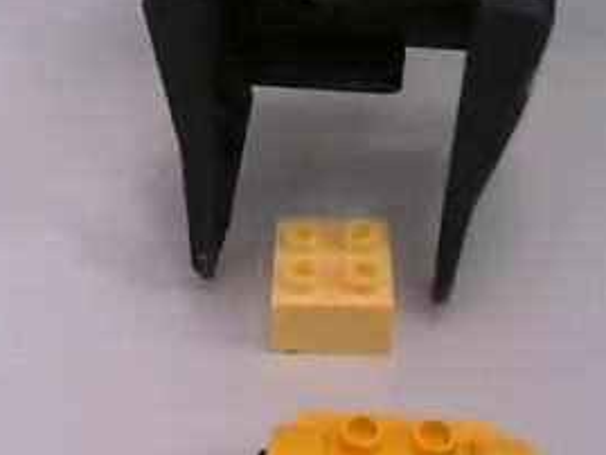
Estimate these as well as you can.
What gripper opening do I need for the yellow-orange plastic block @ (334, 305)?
about 32 millimeters

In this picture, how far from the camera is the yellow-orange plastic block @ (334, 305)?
about 231 millimeters

